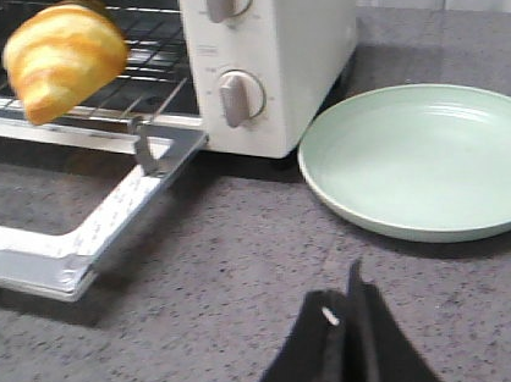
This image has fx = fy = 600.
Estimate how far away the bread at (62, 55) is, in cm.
40.5
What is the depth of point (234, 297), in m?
0.36
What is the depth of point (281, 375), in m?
0.08
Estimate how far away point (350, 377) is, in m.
0.10
